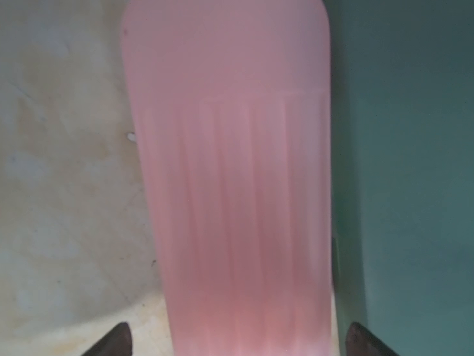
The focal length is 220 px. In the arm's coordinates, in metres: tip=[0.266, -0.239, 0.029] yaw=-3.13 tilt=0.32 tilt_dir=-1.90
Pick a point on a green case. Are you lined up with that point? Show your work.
Green case: at (418, 168)
Spot straight below the gripper: (227, 301)
Error right in the image ≈ 0.084 m
Error up in the image ≈ 0.063 m
Image right, in the arm's axes = (cos(yaw), sin(yaw)) = (cos(-3.13), sin(-3.13)) = (-1.000, -0.012)
Image up, in the arm's axes = (-sin(yaw), cos(yaw)) = (0.012, -1.000)
Move = error right × image right + error up × image up = 0.084 × (-1.000, -0.012) + 0.063 × (0.012, -1.000) = (-0.083, -0.064) m
Target = tip + move = (0.266, -0.239) + (-0.083, -0.064) = (0.183, -0.303) m
Distance to move = √((-0.083)² + (-0.064)²) = 0.105 m
Lined up (within 0.02 m)? 0.105 ≥ 0.02, so no
